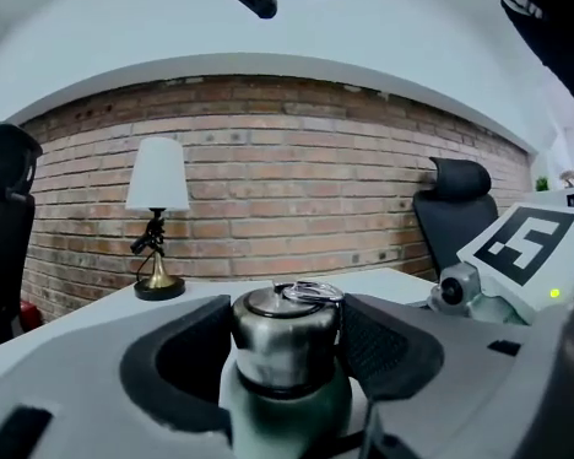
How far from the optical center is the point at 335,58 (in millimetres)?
410

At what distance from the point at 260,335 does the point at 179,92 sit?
0.740 m

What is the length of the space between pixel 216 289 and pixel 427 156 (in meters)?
0.913

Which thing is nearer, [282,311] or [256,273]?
[282,311]

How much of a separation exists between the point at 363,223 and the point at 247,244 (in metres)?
0.379

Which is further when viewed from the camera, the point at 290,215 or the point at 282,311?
the point at 290,215

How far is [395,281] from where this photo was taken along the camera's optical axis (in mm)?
456

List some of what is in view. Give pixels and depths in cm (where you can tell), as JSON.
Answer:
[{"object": "brick wall", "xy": [298, 189], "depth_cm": 55.0}, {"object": "table lamp", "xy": [157, 217], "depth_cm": 37.2}, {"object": "black office chair", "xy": [453, 205], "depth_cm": 52.9}, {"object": "small metal ring", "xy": [308, 290]}, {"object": "steel lid", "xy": [282, 325], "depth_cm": 7.7}]

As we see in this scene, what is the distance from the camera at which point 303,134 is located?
1.790 feet

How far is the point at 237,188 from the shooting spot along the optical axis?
523 millimetres

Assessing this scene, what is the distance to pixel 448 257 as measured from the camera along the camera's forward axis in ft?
1.620

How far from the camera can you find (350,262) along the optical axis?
1.908 feet

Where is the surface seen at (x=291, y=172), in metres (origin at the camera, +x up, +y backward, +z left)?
(0.175, -0.545, -0.013)

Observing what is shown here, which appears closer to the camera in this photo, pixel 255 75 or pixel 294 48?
pixel 294 48

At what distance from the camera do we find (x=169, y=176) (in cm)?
36.3

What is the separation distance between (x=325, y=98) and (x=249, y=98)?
268mm

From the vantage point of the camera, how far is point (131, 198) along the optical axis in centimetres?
32.8

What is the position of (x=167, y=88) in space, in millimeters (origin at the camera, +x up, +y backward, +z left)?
(480, -468, 425)
